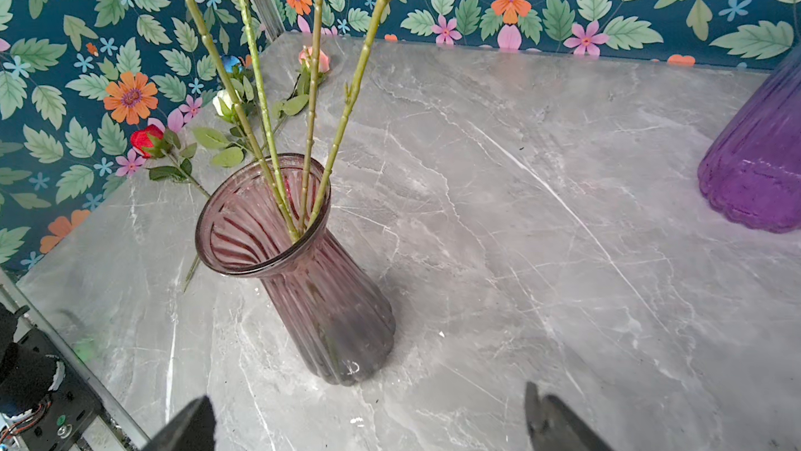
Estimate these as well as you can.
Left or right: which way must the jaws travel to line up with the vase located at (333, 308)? Left
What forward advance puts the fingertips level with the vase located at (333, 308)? Around 0.17 m
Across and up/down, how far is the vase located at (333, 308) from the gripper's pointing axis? Left: 0.03 m; down: 0.12 m
